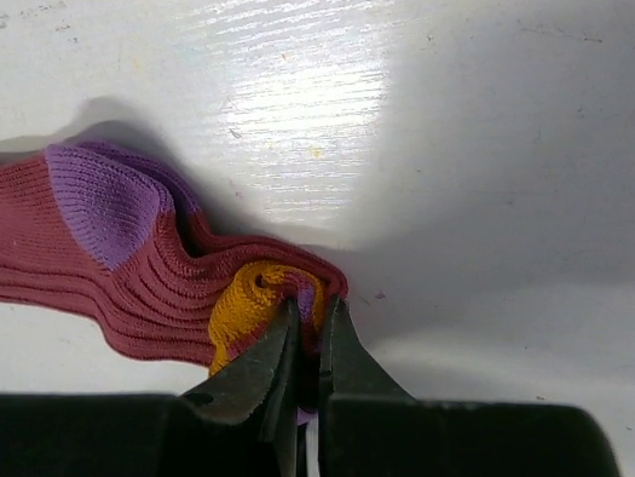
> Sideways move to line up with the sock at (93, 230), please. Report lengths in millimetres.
left by 73 millimetres
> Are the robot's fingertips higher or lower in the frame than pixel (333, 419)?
higher
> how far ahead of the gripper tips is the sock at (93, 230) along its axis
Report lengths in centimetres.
2.3 centimetres
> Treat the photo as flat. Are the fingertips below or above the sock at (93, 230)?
below
